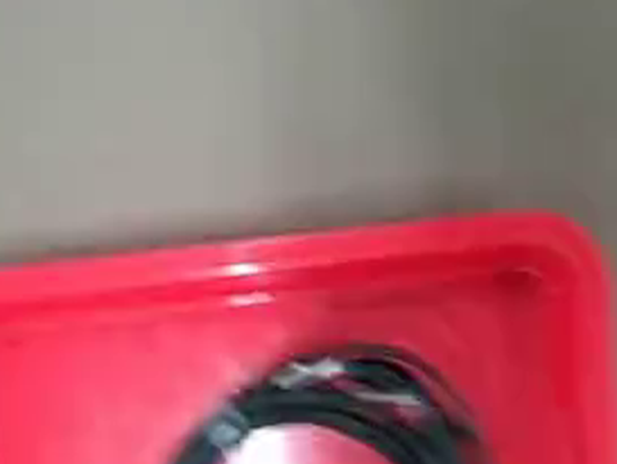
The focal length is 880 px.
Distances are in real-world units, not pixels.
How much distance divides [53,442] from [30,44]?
0.191 meters

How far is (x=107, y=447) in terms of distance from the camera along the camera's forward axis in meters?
0.421

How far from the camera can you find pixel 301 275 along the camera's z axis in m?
0.400

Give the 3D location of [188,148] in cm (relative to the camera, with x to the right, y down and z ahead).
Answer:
(-5.6, -3.8, 43.1)

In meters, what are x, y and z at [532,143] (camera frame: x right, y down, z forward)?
(0.106, -0.041, 0.420)

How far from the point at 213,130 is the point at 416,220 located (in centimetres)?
10.6

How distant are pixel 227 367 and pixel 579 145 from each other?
0.649ft

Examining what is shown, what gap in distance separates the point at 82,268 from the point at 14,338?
6.3 cm

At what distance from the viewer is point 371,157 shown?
0.425 m

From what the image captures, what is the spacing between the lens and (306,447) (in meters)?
0.415

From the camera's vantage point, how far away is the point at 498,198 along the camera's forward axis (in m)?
0.419

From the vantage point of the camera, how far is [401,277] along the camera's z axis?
1.356ft

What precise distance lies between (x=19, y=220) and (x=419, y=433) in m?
0.216

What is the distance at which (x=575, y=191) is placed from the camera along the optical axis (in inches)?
16.41

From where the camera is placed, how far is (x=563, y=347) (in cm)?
40.3

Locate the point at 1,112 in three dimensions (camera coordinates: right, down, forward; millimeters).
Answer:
(-146, -55, 438)

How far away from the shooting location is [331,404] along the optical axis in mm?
386

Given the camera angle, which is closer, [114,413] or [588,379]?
[588,379]

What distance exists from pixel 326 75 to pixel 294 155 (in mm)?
40

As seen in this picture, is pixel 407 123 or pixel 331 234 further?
pixel 407 123

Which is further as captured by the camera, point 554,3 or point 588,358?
point 554,3
